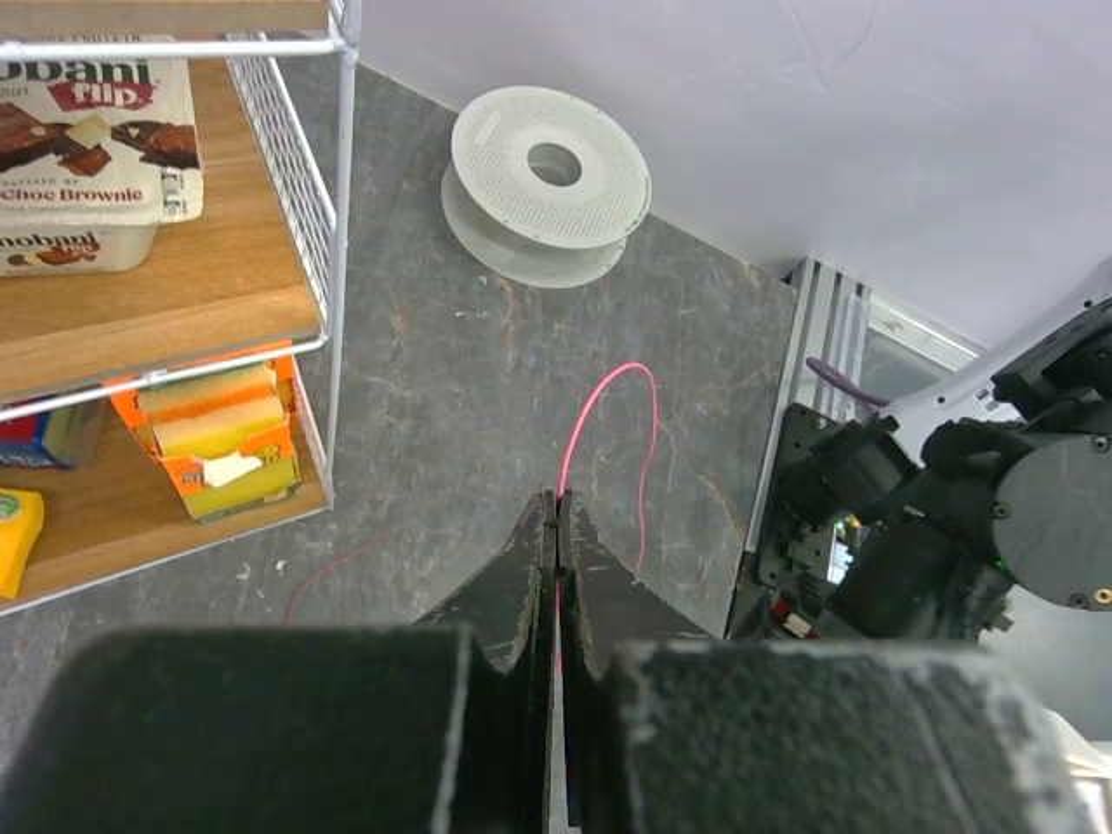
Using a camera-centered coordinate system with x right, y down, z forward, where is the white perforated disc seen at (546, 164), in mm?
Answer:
-20, -247, 660
